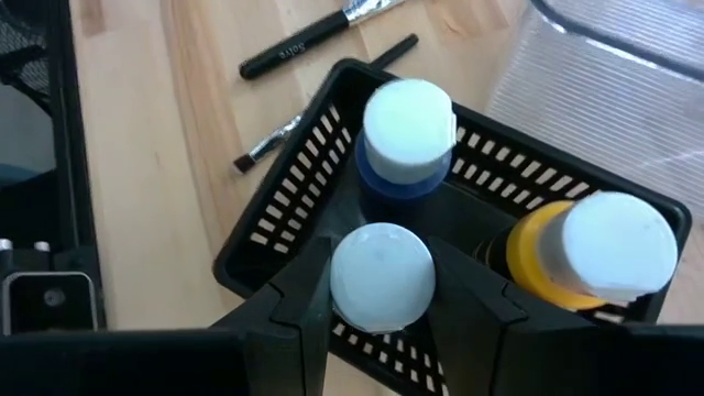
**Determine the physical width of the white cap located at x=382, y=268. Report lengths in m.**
0.026 metres

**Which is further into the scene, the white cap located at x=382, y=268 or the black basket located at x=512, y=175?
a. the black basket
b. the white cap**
a. the black basket

